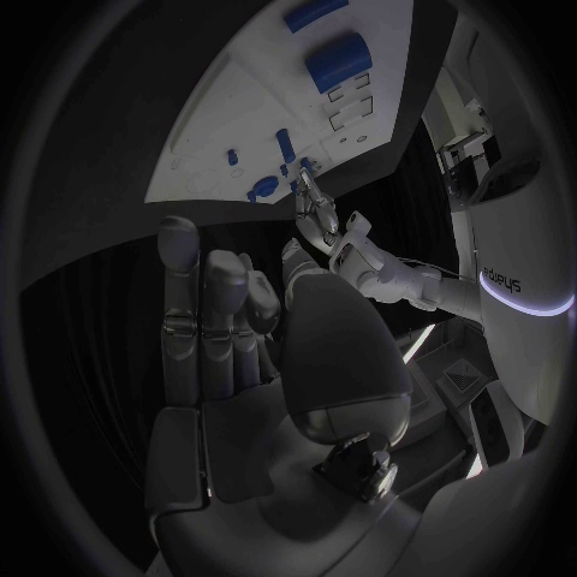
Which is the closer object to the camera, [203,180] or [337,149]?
[203,180]

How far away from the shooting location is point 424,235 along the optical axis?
1007mm

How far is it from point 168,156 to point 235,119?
92 mm

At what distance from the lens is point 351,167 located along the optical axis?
1.376 ft

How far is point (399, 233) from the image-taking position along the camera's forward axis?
1.160 m

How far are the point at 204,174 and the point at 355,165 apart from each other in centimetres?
42.1

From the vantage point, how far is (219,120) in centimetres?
12.5

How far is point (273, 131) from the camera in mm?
175

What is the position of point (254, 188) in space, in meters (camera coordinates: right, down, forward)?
(-0.068, -0.179, 0.333)

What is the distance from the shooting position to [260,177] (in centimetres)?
31.0

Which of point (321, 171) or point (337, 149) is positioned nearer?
point (337, 149)

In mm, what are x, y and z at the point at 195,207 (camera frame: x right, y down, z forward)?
(-195, -141, 306)

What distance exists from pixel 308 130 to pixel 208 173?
0.170 meters

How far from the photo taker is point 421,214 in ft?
3.285

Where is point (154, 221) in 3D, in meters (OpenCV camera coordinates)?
(-0.269, -0.109, 0.259)

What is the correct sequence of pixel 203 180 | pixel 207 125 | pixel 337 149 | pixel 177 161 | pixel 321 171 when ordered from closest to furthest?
pixel 207 125 < pixel 177 161 < pixel 203 180 < pixel 337 149 < pixel 321 171

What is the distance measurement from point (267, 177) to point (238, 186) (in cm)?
6.5

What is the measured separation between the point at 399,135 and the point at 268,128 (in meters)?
0.348

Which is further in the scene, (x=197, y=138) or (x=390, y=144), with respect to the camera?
(x=390, y=144)

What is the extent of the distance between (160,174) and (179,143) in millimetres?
69

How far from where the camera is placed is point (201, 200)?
0.957 ft

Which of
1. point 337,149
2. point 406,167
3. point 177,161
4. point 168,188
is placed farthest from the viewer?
point 406,167

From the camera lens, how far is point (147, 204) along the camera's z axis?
203 mm
